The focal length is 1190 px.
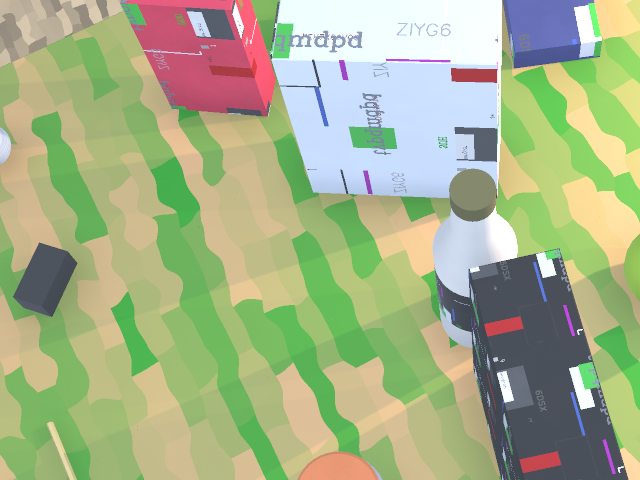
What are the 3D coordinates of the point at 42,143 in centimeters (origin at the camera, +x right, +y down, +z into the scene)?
(-25.5, -8.9, 109.6)

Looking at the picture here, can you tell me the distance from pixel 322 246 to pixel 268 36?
222 millimetres

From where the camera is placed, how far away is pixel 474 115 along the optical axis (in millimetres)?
883

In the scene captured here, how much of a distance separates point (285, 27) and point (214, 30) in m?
0.120

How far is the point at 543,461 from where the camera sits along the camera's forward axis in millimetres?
705

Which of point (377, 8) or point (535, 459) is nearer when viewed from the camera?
point (535, 459)

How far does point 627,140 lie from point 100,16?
1.366m

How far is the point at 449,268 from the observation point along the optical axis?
0.835m

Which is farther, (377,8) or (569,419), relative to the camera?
(377,8)

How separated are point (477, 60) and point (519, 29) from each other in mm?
243

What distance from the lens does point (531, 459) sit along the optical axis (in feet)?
2.319

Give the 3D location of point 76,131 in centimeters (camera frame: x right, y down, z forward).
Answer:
(-22.4, -10.0, 109.6)

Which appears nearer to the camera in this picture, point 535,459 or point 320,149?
point 535,459

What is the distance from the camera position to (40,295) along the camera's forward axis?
3.293 feet

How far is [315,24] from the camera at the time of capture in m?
0.849

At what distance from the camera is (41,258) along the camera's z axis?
1018mm

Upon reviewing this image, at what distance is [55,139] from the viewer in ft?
3.594
